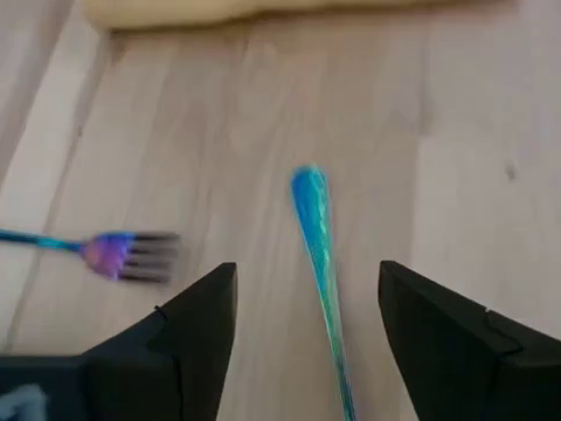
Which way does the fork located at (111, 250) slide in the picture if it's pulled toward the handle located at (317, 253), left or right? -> right
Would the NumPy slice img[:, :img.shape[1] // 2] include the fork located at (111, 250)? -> yes
